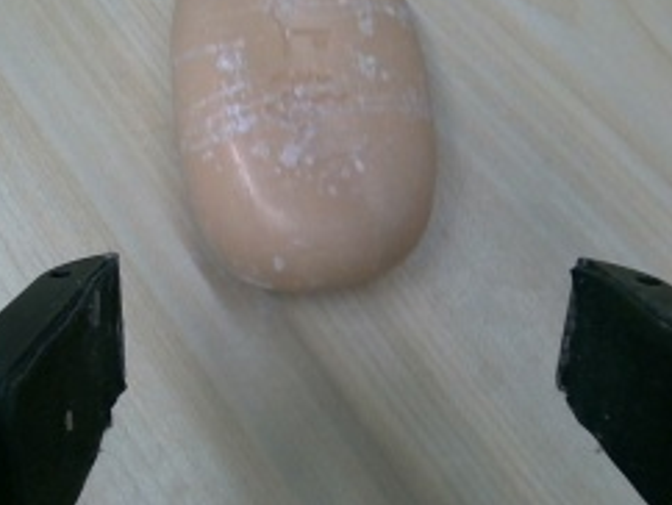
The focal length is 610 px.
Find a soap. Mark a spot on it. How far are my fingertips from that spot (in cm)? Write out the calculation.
Where the fingertips would meet: pixel (330, 278), depth ≈ 11.2 cm
Soap: pixel (301, 98), depth ≈ 12.8 cm
Ahead = object depth − fingertip depth = 12.8 − 11.2 = 1.6 cm
Right of the fingertips ≈ -0.5 cm
Down from the fingertips ≈ -3.7 cm
Total distance = √(ahead² + right² + down²) = √(1.6² + (-0.5)² + (-3.7)²) = 4.1 cm
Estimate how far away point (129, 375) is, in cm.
14.3
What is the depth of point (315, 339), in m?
0.14
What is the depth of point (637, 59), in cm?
15.6
